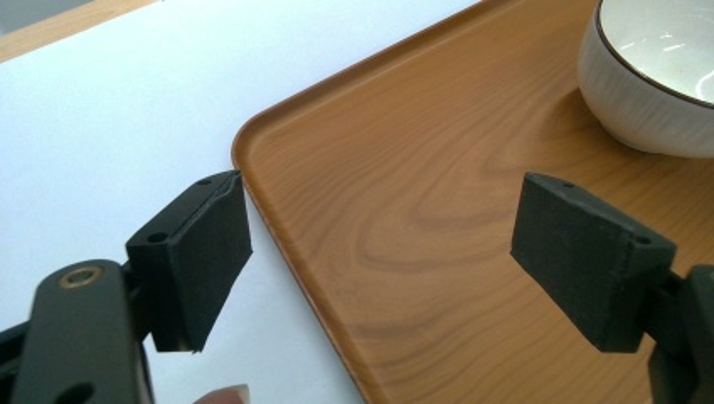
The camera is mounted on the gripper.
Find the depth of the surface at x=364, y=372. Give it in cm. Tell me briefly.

It's roughly 17.7cm from the lens.

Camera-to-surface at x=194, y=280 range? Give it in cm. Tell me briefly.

Its depth is about 7.8cm.

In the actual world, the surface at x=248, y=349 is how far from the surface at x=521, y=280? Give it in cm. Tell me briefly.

Best guess: 14.8cm.

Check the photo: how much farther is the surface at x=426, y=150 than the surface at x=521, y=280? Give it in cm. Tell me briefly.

The surface at x=426, y=150 is farther by 4.7cm.

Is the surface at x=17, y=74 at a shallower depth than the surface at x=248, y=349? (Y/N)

N

